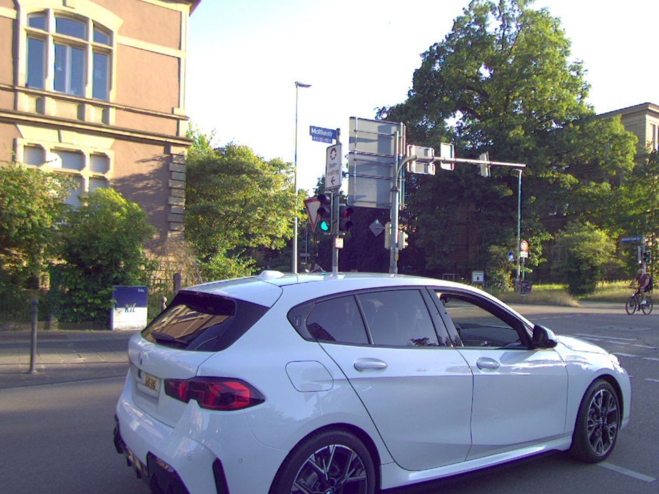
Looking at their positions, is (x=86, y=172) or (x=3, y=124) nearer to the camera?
(x=3, y=124)

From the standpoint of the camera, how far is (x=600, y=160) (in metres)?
47.1

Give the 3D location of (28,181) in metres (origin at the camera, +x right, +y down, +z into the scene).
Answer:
(-7.46, -1.55, 12.99)

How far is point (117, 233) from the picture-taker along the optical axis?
12.1 m

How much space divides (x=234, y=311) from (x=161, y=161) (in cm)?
1649

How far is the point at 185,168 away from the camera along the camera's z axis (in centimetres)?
2072

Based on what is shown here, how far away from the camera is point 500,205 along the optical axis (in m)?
45.5

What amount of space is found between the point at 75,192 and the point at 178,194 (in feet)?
14.0

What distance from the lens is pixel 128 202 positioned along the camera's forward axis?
582 inches

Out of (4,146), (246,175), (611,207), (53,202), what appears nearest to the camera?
(4,146)

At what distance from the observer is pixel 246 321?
2.72 metres

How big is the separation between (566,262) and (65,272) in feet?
103

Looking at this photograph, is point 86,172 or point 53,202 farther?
point 86,172

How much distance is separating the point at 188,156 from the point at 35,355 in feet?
42.2

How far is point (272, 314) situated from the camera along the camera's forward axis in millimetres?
2865

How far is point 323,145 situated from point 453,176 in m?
35.4

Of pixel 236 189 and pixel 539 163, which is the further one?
pixel 539 163

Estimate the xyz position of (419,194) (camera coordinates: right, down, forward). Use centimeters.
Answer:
(745, -418, 4369)

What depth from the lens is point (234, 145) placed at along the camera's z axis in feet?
63.3

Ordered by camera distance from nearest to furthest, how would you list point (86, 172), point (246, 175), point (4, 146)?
point (4, 146) → point (86, 172) → point (246, 175)

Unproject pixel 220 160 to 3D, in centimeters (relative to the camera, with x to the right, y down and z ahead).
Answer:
(-386, -296, 1860)

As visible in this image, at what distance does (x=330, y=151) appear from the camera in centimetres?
1138

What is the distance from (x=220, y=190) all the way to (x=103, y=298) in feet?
21.9
